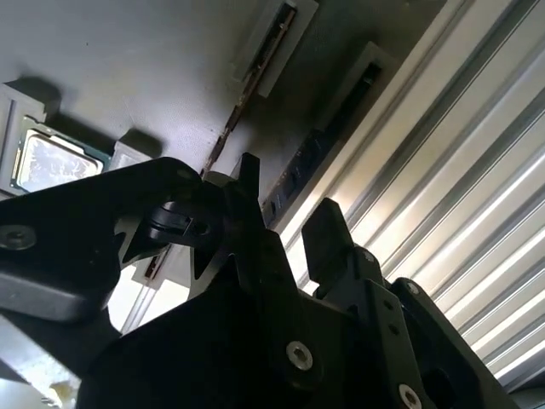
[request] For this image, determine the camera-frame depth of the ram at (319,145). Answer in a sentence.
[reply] In this image, the depth of the ram at (319,145) is roughly 138 mm.
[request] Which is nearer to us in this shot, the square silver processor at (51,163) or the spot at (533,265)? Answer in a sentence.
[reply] Measured from the camera, the closer of the square silver processor at (51,163) and the spot at (533,265) is the square silver processor at (51,163).
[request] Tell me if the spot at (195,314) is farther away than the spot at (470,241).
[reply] nope
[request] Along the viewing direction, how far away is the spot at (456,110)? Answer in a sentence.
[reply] Relative to the camera, the spot at (456,110) sits at a depth of 156 mm.
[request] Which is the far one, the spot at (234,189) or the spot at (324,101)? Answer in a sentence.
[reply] Of the spot at (234,189) and the spot at (324,101), the one farther from the camera is the spot at (324,101).
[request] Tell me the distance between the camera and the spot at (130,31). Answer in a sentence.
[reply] In camera coordinates, the spot at (130,31) has a depth of 131 mm.
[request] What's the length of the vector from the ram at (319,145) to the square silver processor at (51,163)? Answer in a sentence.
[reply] From the ram at (319,145) to the square silver processor at (51,163) it is 116 mm.
